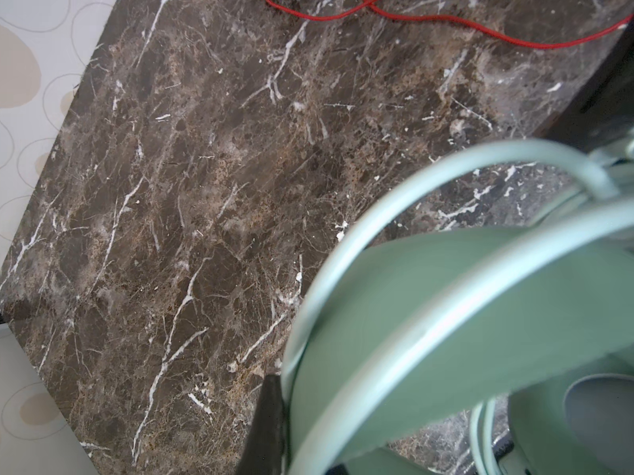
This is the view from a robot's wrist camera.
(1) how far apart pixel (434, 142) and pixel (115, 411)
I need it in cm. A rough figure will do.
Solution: 54
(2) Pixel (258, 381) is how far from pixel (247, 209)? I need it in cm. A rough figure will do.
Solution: 19
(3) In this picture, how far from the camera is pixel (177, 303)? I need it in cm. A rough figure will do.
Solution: 34
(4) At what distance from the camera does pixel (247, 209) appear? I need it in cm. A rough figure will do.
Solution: 32
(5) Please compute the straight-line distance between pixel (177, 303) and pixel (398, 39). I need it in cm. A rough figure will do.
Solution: 39
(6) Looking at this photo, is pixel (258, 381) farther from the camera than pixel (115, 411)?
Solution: no
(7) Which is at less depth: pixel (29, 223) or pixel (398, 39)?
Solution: pixel (398, 39)
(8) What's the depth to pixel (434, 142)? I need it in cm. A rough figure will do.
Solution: 27
